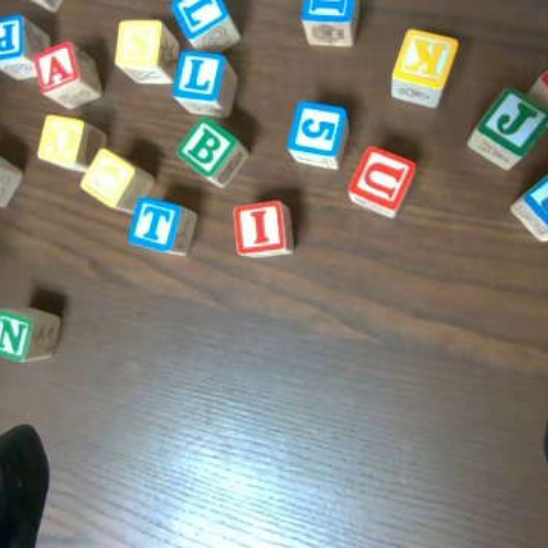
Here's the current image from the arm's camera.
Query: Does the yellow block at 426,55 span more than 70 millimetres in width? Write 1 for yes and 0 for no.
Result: 0
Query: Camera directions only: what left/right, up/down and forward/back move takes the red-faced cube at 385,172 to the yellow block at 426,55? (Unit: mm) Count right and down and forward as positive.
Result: (23, -67, -2)
